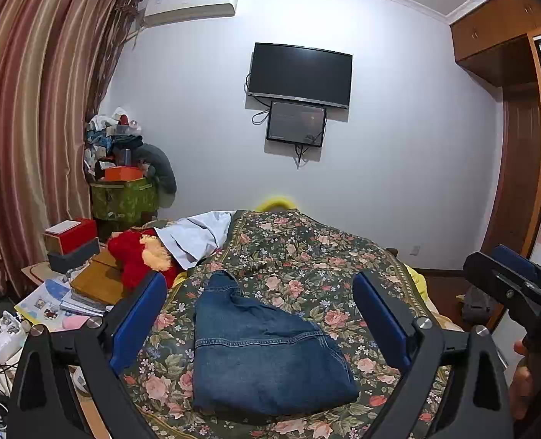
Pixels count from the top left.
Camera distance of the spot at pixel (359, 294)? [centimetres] Approx. 10.4 cm.
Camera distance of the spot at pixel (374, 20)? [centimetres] Approx. 127.6 cm.
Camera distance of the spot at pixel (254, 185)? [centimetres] Approx. 179.1 cm.
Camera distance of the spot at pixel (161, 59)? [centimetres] Approx. 150.6 cm.
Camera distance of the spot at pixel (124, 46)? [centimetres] Approx. 145.4 cm.
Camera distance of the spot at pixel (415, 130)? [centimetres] Approx. 154.2 cm.
